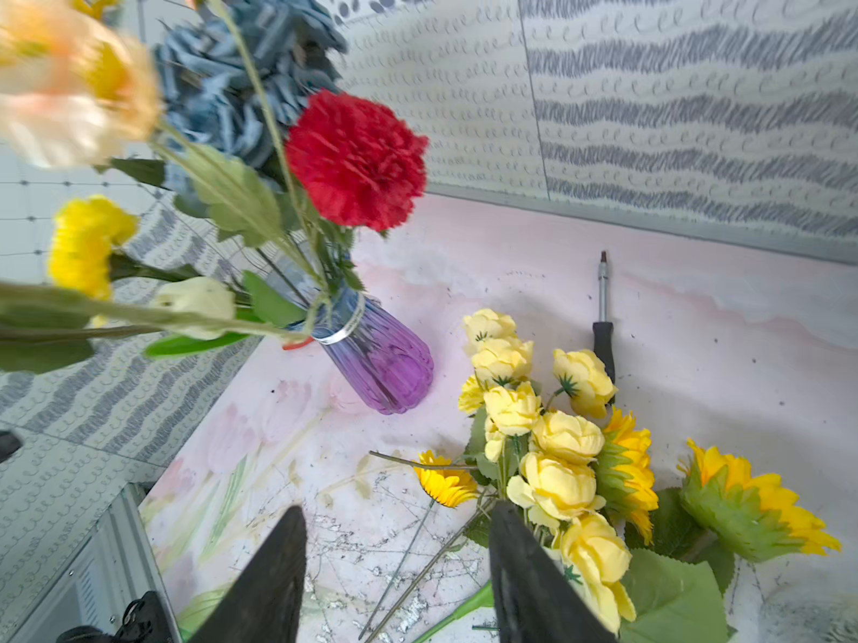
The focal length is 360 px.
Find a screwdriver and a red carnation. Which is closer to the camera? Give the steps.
Screwdriver: pixel (600, 327), depth ≈ 39.1 cm
Red carnation: pixel (355, 152), depth ≈ 17.6 cm
Compare the depths: 17.6 < 39.1
Closer to the camera: red carnation
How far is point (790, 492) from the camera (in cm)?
23.2
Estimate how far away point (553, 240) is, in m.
0.495
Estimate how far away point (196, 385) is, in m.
0.680
